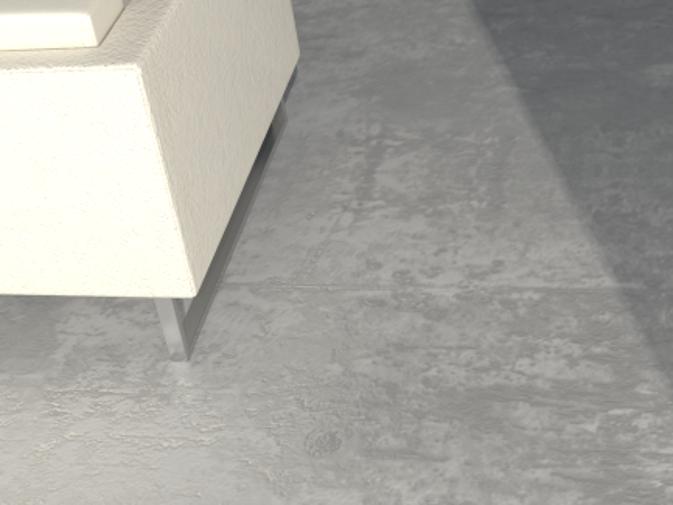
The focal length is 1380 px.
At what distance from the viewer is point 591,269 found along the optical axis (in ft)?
7.89

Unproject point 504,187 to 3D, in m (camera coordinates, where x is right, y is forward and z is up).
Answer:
(0.32, 2.64, 0.12)

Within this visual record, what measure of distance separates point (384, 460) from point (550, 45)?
1.27m

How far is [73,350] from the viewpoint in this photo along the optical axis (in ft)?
7.95

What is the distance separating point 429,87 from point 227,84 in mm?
711

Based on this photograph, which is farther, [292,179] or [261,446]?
[292,179]

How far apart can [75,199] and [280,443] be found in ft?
1.65

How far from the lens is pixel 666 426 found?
6.85ft

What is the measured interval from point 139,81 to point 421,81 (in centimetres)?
111

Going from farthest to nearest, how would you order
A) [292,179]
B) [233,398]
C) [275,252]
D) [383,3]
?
[383,3] → [292,179] → [275,252] → [233,398]

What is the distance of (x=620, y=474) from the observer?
6.64 feet

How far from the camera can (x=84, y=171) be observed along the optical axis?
212 centimetres

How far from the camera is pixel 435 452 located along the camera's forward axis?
2.11m

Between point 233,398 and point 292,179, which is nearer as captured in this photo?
point 233,398

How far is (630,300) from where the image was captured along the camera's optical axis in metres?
2.33

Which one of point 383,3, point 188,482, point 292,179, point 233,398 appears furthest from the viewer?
point 383,3

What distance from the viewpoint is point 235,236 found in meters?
2.61

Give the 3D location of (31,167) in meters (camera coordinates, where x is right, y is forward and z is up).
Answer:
(-0.48, 2.13, 0.13)

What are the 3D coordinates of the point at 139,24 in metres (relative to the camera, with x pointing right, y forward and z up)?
(-0.30, 2.09, 0.35)

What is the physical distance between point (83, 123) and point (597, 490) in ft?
3.04

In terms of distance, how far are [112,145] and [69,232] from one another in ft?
0.67

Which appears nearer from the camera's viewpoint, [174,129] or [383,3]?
[174,129]

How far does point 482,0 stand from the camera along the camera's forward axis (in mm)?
3261
